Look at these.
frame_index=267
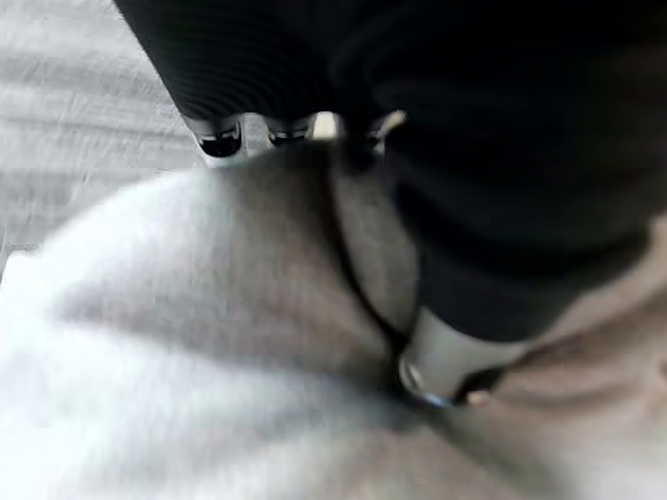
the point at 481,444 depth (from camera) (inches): 4
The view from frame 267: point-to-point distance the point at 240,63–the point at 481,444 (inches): 4
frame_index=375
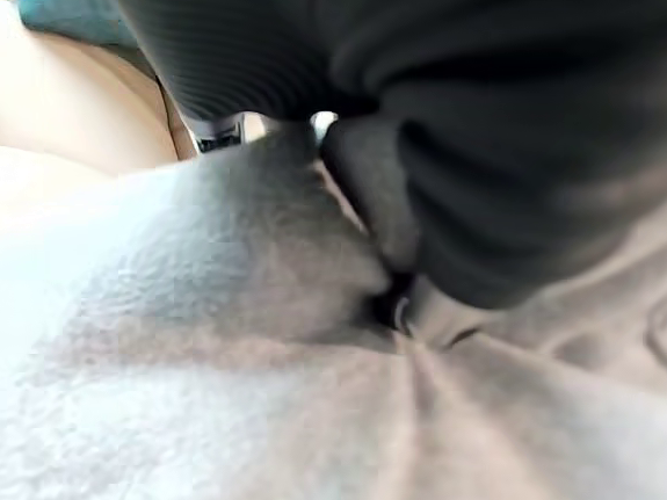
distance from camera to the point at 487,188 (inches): 2
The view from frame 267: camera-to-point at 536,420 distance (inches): 4
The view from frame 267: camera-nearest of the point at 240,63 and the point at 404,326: point at 240,63
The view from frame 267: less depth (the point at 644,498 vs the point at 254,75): point at 254,75
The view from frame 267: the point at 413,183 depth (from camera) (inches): 2
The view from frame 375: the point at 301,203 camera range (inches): 3
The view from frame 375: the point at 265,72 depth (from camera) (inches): 3
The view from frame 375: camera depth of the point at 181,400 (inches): 3
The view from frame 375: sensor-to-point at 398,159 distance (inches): 3
